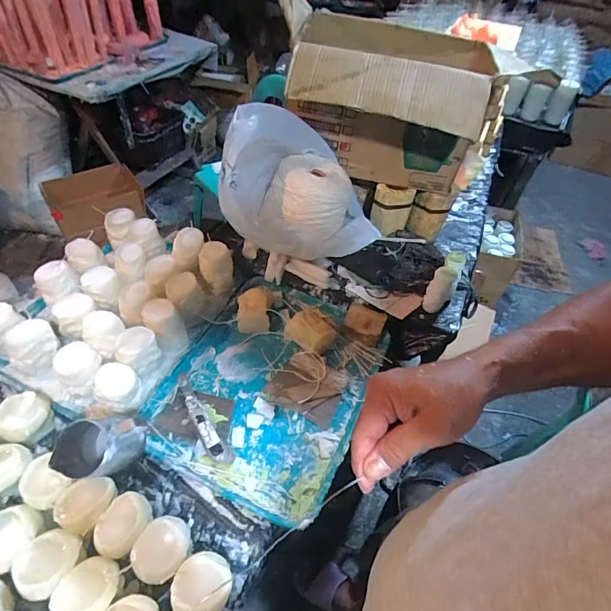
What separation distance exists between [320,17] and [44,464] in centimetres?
98.5

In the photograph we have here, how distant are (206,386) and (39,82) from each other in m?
1.477

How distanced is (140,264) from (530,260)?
1974mm

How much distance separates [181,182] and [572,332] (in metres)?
2.243

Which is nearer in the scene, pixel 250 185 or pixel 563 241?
pixel 250 185

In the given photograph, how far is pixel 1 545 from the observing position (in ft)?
1.761

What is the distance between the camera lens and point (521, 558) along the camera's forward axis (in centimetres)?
21.6

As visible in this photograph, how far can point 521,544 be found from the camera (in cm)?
22.2

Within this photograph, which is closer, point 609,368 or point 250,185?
point 609,368

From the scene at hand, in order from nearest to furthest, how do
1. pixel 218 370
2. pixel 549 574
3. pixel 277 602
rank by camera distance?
pixel 549 574 → pixel 218 370 → pixel 277 602

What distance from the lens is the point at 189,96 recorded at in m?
2.239

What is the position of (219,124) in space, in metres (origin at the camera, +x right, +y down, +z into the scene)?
(-0.496, -1.046, 2.354)

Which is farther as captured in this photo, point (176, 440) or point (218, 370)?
point (218, 370)

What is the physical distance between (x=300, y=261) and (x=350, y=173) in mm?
229

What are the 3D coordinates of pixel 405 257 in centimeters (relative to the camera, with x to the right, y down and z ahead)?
(22.6, -10.8, 91.9)

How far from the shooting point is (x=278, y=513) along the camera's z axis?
2.063 feet

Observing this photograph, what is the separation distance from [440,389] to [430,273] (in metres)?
0.609

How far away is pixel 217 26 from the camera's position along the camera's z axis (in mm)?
2365

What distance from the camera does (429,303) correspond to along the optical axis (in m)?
0.847

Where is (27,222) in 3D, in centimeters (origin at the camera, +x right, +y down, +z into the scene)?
(-125.2, -37.3, 183.7)

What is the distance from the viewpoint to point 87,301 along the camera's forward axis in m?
0.750

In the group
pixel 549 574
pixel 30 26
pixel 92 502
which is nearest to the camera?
pixel 549 574

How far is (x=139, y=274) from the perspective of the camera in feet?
2.715
